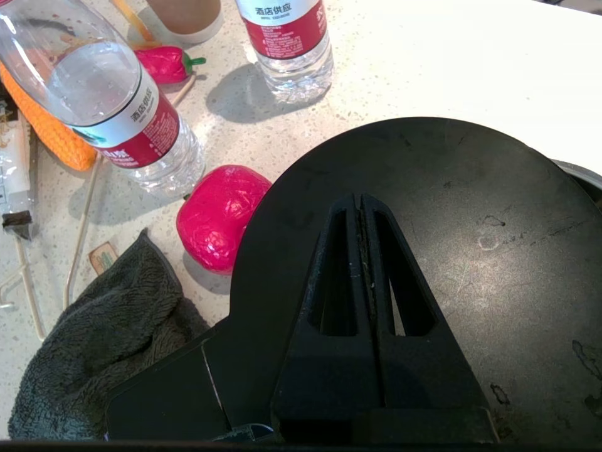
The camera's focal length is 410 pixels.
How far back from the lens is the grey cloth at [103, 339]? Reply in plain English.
Estimated at 0.282 m.
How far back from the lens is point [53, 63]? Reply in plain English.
Estimated at 0.235 m.
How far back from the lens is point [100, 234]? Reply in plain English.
Estimated at 0.356 m.
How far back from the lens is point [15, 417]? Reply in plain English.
Estimated at 0.261 m.
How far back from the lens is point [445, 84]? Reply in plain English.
Estimated at 0.351 m.
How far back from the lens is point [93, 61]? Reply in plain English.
Estimated at 0.243 m.
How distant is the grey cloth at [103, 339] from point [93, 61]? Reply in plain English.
My estimate is 0.176 m.
